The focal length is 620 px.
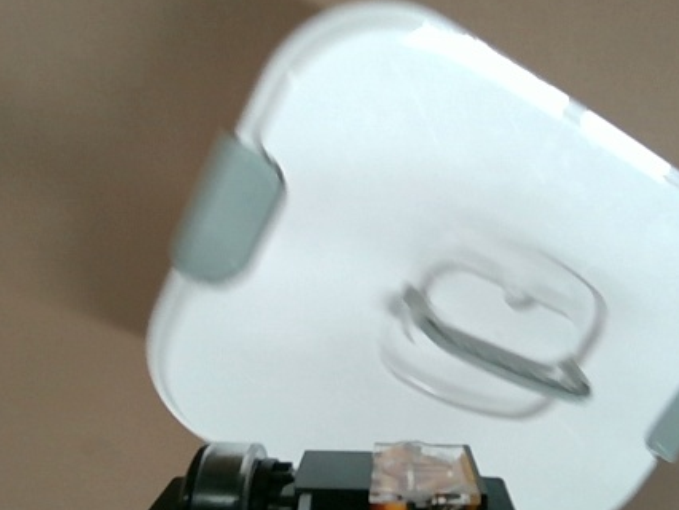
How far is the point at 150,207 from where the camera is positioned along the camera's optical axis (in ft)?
1.40

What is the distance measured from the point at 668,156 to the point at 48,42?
450mm

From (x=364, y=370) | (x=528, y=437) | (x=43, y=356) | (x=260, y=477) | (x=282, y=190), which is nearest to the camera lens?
(x=260, y=477)

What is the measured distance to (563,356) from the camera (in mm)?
340

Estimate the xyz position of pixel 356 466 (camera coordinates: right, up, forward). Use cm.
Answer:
(0.4, -4.8, 13.9)

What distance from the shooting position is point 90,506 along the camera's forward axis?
495mm

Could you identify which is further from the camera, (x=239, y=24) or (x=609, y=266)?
(x=239, y=24)

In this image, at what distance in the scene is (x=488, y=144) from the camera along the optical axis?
0.29m

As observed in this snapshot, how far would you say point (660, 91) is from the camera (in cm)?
46.3

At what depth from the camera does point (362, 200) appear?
0.944ft

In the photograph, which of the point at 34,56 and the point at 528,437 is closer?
the point at 528,437

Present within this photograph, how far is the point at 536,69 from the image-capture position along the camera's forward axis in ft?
1.45

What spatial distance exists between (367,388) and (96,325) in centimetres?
22.4

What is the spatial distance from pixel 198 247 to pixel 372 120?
95 millimetres

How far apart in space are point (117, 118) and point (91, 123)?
1.6cm

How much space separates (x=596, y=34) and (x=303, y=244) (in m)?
0.29

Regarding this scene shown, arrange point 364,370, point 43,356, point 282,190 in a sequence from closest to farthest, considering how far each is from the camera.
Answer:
point 282,190, point 364,370, point 43,356

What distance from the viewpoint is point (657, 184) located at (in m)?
0.31

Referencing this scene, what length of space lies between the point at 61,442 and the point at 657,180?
0.45 meters

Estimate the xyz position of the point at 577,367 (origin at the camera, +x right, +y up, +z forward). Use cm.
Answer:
(13.5, -6.4, 33.9)

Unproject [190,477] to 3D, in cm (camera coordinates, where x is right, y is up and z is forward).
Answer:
(-3.4, -5.0, 13.9)

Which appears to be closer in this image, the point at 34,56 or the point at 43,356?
the point at 34,56

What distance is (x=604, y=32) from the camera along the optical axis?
44.0 cm
